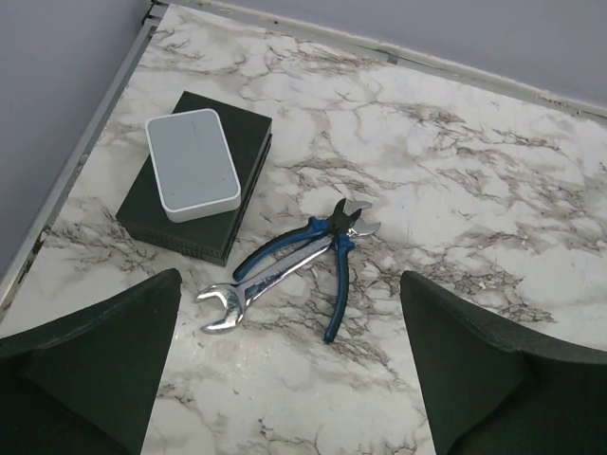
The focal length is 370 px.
What's the z-distance of the surface at (30, 186) from the camera? Use a full sentence.
From where the picture was taken, the surface at (30, 186) is about 38.5 cm away.
depth from camera for the surface at (577, 27)
Use a full sentence.
The camera depth at the surface at (577, 27) is 48.3 cm.
Which is at less depth: the surface at (36, 205) or the surface at (462, 185)? Use a full sentence.
Checking the surface at (36, 205) against the surface at (462, 185), the one with less depth is the surface at (36, 205).
What is the depth value of the surface at (484, 87)? Use a full sentence.
The depth of the surface at (484, 87) is 54.9 cm.
